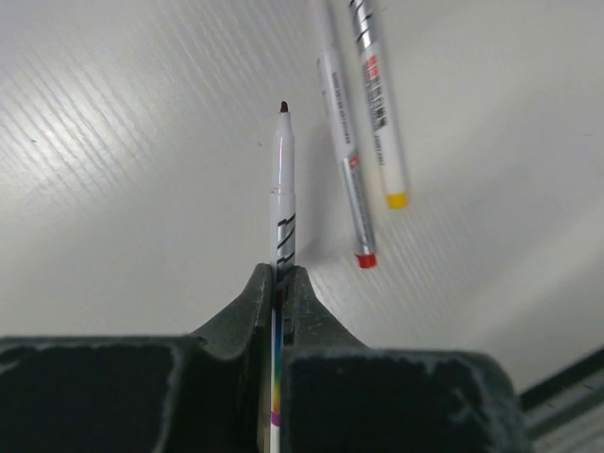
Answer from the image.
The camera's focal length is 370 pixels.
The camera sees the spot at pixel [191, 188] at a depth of 16.9 centimetres.
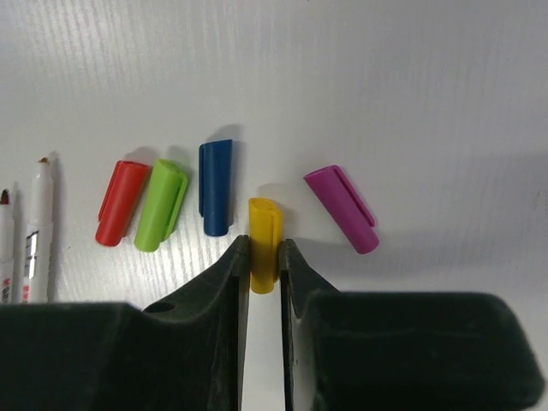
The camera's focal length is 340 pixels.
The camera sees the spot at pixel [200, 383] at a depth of 6.3 centimetres.
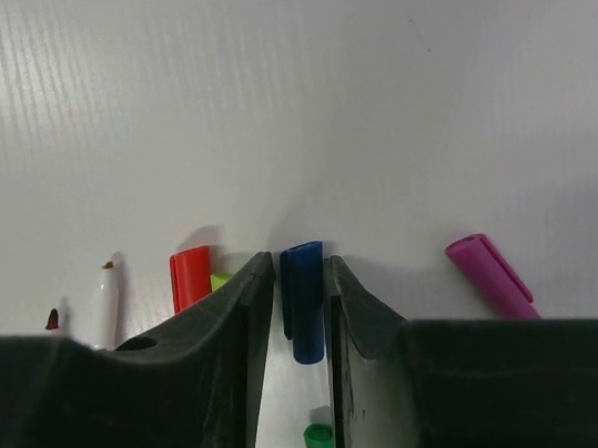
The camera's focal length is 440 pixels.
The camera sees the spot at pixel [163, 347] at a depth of 7.5 centimetres.
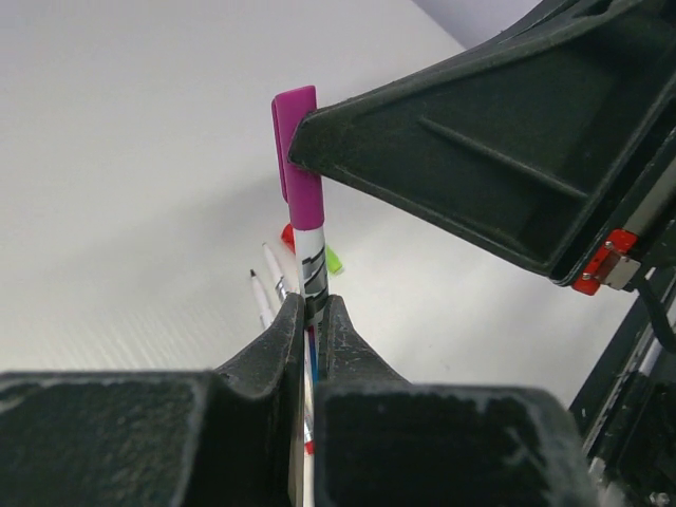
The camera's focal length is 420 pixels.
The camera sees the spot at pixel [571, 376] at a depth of 36.1 centimetres.
